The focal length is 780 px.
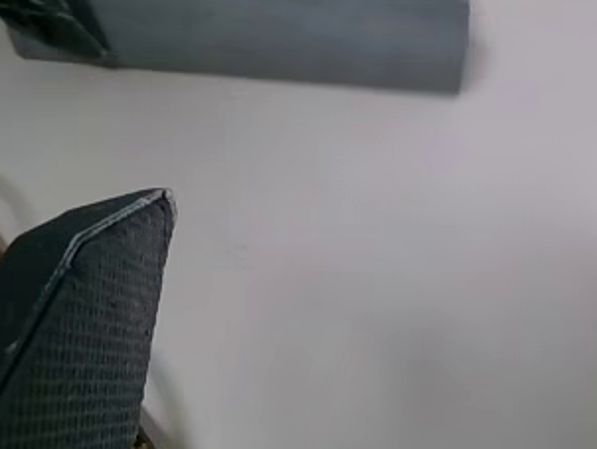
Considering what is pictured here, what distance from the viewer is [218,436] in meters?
0.182

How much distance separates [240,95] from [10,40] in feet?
0.273

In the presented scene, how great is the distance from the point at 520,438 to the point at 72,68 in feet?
0.599

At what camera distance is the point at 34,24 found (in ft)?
0.825

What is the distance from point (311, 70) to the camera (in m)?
0.253

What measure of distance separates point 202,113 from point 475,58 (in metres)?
0.095

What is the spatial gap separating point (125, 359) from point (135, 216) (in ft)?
0.051

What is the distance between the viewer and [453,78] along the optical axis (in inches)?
9.46

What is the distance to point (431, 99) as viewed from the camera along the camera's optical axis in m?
0.251

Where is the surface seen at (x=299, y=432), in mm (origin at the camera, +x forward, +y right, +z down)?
(182, 1, 47)

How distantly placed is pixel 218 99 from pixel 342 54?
0.043 metres

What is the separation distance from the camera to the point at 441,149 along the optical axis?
238 mm

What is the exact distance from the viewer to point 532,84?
0.255m

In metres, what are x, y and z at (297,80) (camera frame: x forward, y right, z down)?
(0.257, 0.000, -0.048)

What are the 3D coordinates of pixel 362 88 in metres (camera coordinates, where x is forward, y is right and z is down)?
(0.254, 0.021, -0.045)

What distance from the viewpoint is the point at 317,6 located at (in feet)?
0.787

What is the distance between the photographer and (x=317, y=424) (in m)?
0.183

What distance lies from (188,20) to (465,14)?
0.088 metres
